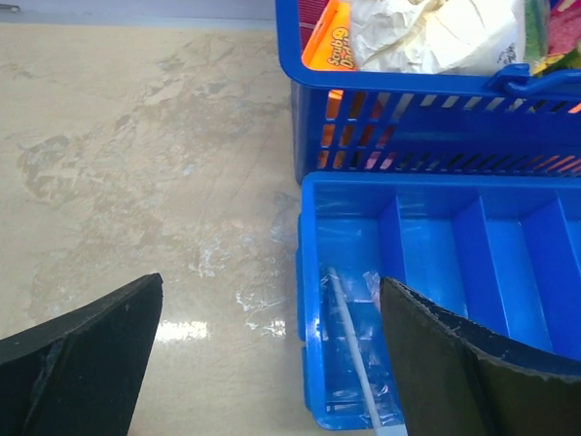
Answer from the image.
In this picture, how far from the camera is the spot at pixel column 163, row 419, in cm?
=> 32.2
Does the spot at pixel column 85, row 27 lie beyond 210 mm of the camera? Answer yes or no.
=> yes
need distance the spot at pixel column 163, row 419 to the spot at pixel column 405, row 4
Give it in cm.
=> 36.7
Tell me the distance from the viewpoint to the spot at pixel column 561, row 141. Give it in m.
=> 0.320
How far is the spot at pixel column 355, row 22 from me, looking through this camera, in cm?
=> 26.4
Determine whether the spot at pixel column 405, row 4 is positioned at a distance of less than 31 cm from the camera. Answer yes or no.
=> yes
